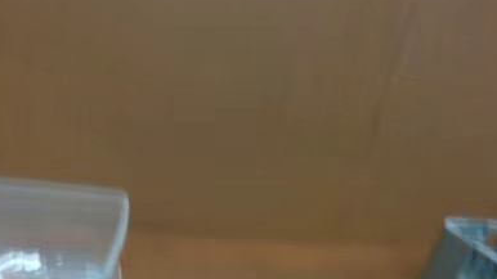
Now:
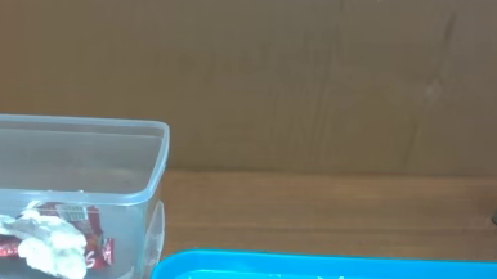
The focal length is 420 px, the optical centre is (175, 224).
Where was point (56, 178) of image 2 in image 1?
[19, 239]
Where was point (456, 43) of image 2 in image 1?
[382, 133]
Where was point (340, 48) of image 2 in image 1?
[285, 131]
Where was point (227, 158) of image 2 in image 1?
[182, 221]
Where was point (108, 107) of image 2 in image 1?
[73, 169]
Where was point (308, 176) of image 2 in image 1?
[256, 241]
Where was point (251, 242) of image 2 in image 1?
out of view
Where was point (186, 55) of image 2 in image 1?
[148, 129]
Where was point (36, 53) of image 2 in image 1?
[7, 117]
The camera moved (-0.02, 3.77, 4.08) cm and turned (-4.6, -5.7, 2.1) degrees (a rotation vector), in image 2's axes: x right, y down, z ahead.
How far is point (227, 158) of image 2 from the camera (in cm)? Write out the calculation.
Same point in image 1: (182, 221)
Lens distortion: small
With the camera's turn undone = (182, 221) rotated by (4.6, 5.7, -2.1) degrees = (223, 186)
Shift in y = 186 - 158 = 28 px
Pixels from centre = 186 - 224 = -38 px
Depth = (focal length * move down - pixels from centre * move ahead) / shift = (420 * 3.77 - (-38) * 4.08) / 28 = (1583.4 - (-155.04)) / 28 = 1738.44 / 28 = 62.1 cm
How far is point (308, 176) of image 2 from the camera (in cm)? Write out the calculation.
Same point in image 1: (256, 241)
Lens distortion: small
With the camera's turn undone = (256, 241) rotated by (4.6, 5.7, -2.1) degrees = (300, 203)
Shift in y = 203 - 176 = 27 px
Pixels from centre = 203 - 224 = -21 px
Depth = (focal length * move down - pixels from centre * move ahead) / shift = (420 * 3.77 - (-21) * 4.08) / 27 = (1583.4 - (-85.68)) / 27 = 1669.08 / 27 = 61.8 cm
